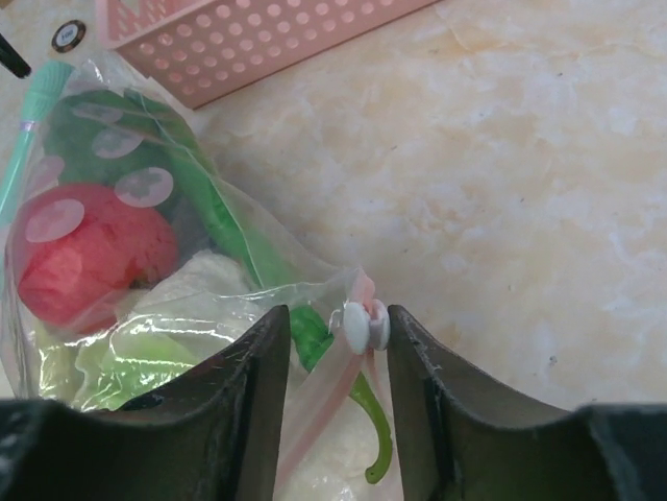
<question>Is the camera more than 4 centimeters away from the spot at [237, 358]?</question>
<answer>yes</answer>
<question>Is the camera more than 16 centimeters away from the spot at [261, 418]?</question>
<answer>no</answer>
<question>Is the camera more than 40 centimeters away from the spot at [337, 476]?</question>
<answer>no</answer>
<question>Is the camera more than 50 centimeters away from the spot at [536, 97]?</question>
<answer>no</answer>
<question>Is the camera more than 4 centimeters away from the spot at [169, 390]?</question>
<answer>yes</answer>
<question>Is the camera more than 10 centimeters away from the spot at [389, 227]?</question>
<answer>yes</answer>
